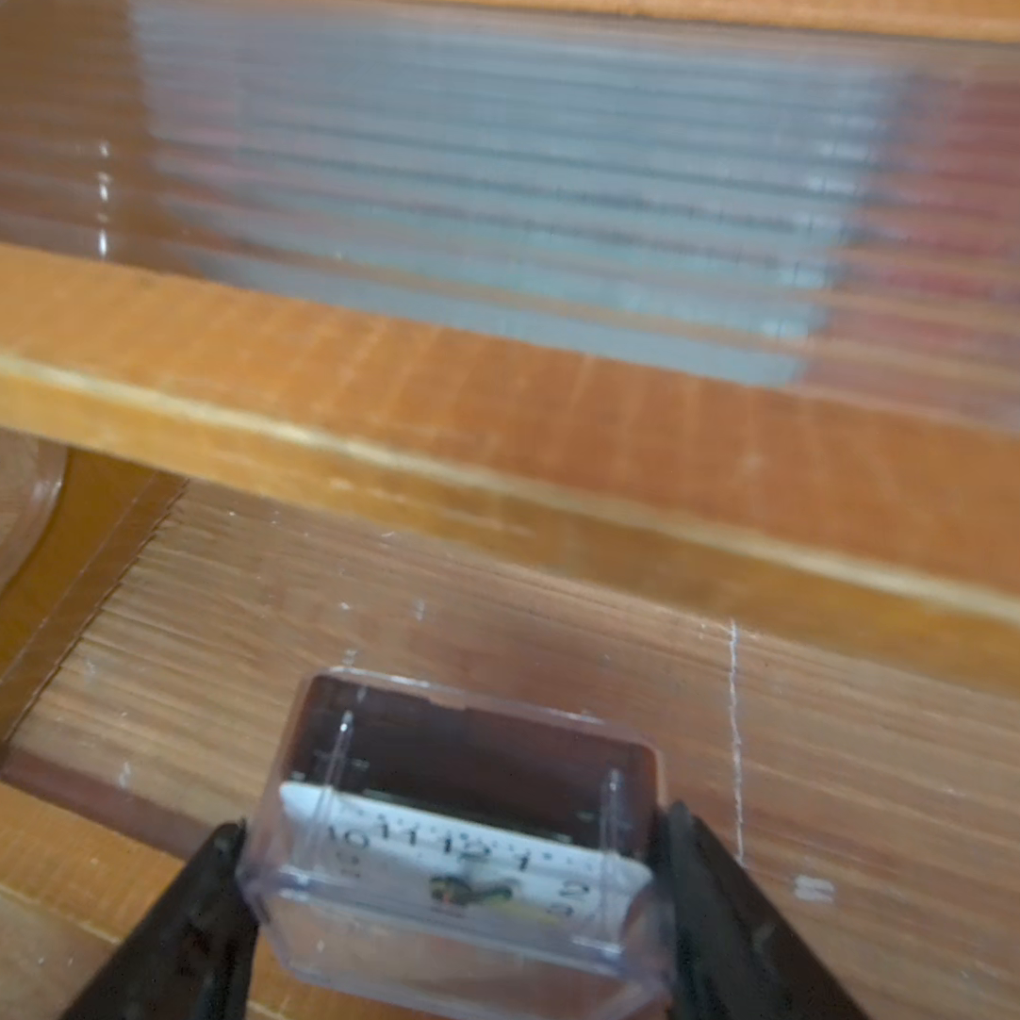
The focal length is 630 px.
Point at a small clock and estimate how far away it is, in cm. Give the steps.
Location: (441, 871)
Endpoints: (258, 813), (661, 898)
Size in the image = sqrt((661 - 258)^2 + (898 - 813)^2) = 412 px
True size: about 5.8 cm
Distance = focal length * true size / size in the image = 630 * 5.8 / 412 = 8.9 cm
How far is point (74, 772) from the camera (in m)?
0.20
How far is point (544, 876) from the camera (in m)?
0.09
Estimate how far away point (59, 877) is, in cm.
15.8
